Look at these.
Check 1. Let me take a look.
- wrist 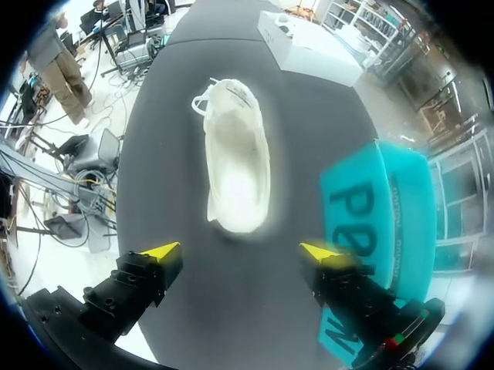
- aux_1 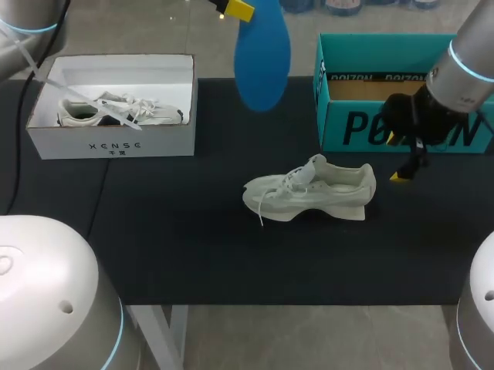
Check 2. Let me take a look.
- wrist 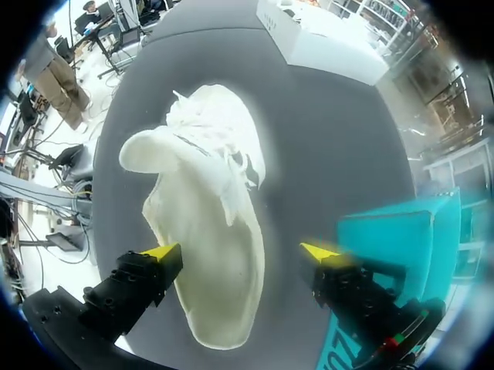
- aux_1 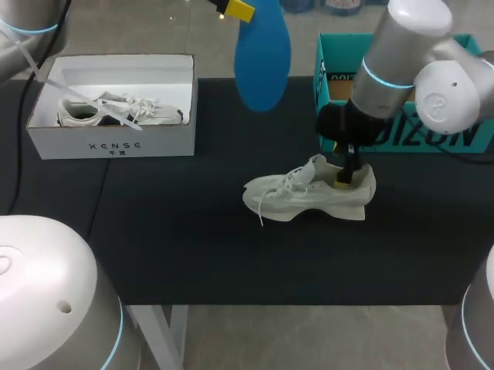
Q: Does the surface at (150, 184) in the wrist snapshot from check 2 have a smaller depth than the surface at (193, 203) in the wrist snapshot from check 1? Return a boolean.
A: True
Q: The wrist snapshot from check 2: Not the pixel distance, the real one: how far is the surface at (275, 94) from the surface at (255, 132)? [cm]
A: 8.9 centimetres
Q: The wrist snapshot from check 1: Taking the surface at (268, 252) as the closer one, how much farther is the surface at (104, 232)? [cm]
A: 43.7 centimetres
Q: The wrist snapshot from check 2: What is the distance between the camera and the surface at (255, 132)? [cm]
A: 22.9 centimetres
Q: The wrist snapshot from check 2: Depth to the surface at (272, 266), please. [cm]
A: 19.6 centimetres
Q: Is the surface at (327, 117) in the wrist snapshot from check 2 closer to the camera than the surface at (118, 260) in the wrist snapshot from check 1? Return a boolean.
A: False
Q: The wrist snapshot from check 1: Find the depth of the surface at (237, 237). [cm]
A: 26.1 centimetres
